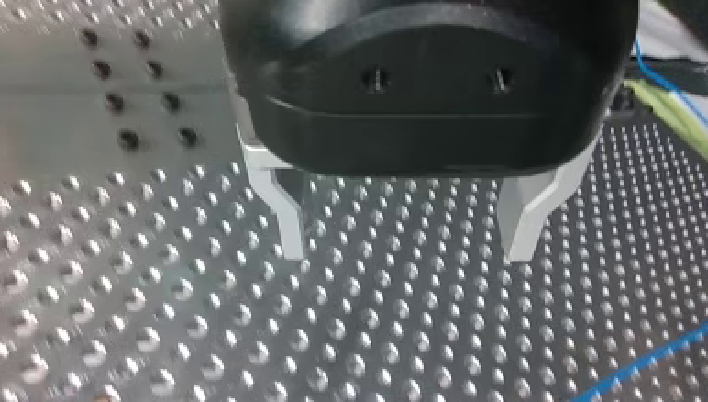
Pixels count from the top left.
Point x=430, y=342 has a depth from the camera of 0.275 m.
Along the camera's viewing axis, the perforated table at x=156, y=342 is 0.226 m out.
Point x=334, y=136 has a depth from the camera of 0.096 m.
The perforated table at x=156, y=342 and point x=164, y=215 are 0.068 m apart.
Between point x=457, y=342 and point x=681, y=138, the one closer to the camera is point x=457, y=342.
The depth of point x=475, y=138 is 0.096 m.
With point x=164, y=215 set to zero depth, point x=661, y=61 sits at 0.475 m.
